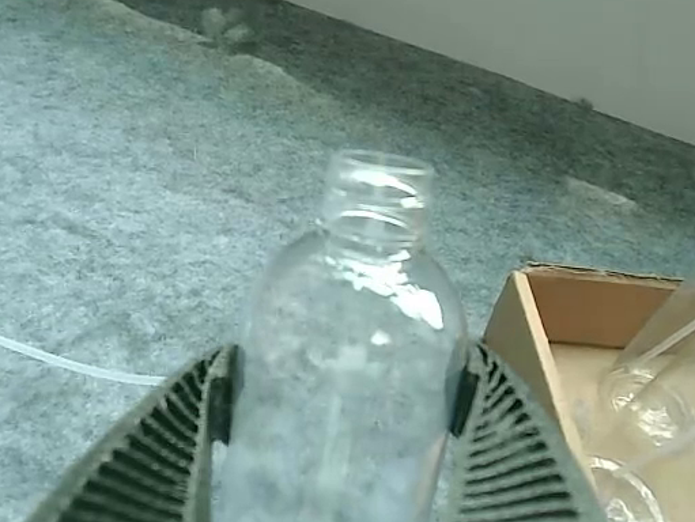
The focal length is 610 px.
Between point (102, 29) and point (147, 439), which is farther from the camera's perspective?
point (102, 29)

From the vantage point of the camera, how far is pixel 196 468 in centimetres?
9.4

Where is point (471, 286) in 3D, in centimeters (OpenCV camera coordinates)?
(5.7, 1.2, 28.7)

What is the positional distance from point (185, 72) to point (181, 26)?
0.199 ft

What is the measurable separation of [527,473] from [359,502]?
3.9cm

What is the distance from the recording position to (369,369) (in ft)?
0.368

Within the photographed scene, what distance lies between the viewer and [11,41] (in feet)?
1.184

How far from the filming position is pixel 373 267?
0.380 feet

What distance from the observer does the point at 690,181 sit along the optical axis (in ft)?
1.253

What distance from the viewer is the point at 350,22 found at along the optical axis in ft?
1.508

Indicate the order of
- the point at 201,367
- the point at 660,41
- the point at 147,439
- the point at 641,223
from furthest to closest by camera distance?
the point at 660,41 → the point at 641,223 → the point at 201,367 → the point at 147,439

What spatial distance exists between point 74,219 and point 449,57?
0.293 meters

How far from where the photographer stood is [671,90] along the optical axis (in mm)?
401

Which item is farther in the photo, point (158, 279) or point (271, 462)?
point (158, 279)

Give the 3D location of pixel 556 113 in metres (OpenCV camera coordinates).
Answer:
(0.141, -0.099, 0.414)

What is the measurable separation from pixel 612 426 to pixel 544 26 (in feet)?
0.905

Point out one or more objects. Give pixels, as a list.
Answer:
- clear bottle (354, 268)

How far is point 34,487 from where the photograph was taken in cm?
19.2
